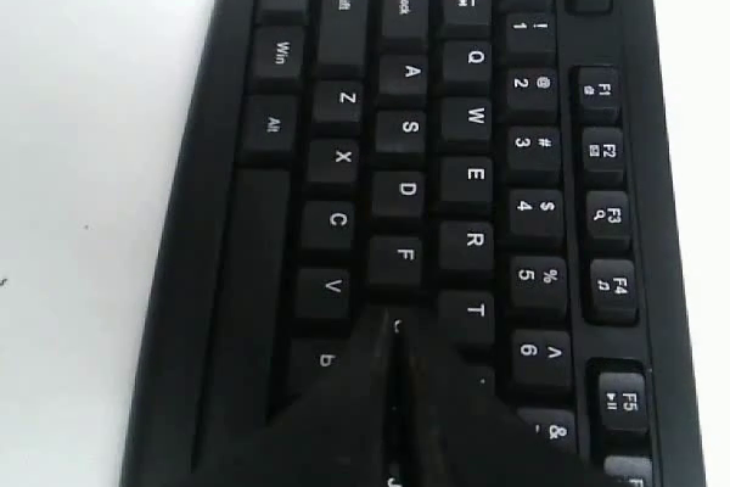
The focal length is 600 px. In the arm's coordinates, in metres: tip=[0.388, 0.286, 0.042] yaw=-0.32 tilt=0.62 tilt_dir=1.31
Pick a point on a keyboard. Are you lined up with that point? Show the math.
Keyboard: pixel (428, 130)
Spot straight below the gripper: (398, 382)
Offset right in the picture: about 0.008 m
Offset up in the picture: about 0.071 m
Picture right, in the arm's axes = (cos(yaw), sin(yaw)) = (cos(-0.32), sin(-0.32)) = (0.949, -0.315)
Picture up, in the arm's axes = (-sin(yaw), cos(yaw)) = (0.315, 0.949)
Move = offset right * picture right + offset up * picture up = 0.008 * (0.949, -0.315) + 0.071 * (0.315, 0.949) = (0.030, 0.065) m
Target = tip + move = (0.388, 0.286) + (0.030, 0.065) = (0.418, 0.351) m
Length of the move = sqrt(0.030^2 + 0.065^2) = 0.072 m
Lined up (within 0.02 m)? 0.072 >= 0.02, so no
